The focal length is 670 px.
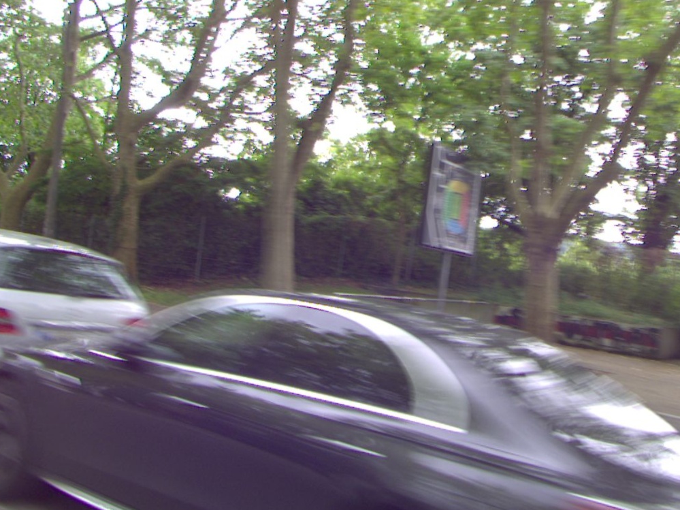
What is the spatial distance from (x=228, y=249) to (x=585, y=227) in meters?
16.5

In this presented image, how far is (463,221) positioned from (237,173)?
32.2ft

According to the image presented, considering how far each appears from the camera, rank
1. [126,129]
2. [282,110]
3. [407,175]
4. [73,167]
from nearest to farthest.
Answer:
1. [282,110]
2. [126,129]
3. [407,175]
4. [73,167]

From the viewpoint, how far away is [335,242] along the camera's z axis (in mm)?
24939

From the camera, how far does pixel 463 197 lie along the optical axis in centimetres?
1961

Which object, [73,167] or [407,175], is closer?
[407,175]

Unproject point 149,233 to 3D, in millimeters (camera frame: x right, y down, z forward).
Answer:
(-7326, -744, 27759)

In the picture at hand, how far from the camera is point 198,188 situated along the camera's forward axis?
24.8 m

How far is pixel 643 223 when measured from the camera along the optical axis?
26875 millimetres

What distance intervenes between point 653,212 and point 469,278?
7658 millimetres

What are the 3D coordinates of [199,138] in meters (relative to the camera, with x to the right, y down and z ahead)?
(-4.98, -4.05, 25.77)

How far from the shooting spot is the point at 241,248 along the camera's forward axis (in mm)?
25468

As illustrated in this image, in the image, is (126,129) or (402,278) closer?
(126,129)

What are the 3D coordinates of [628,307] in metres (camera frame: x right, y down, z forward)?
(9.14, 1.58, 20.22)

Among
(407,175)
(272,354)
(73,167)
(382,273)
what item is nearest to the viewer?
(272,354)

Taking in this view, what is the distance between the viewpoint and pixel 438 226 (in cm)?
1873

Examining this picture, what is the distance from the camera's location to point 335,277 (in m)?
24.7

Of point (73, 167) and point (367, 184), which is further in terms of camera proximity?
point (73, 167)

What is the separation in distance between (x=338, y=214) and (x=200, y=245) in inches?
256

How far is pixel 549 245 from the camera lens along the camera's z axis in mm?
12894

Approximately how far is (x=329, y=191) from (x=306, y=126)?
43.6 feet

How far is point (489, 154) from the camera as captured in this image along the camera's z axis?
1933 centimetres

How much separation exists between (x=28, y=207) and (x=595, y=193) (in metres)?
25.4
